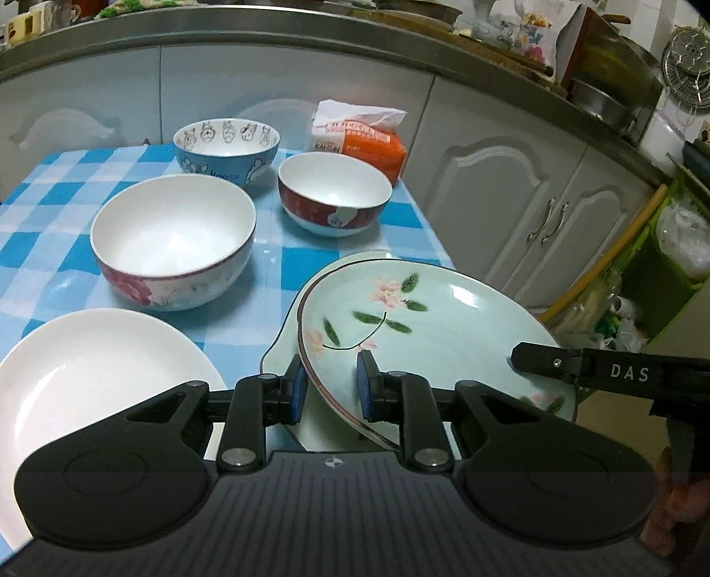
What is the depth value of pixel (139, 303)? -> 0.175 m
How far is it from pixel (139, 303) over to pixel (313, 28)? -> 0.345 m
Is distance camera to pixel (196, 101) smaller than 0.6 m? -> yes
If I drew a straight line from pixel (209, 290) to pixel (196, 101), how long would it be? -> 0.335 m
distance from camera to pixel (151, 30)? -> 0.271 m
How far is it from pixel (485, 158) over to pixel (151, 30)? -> 0.547 m
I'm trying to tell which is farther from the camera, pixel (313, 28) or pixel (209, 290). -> pixel (313, 28)
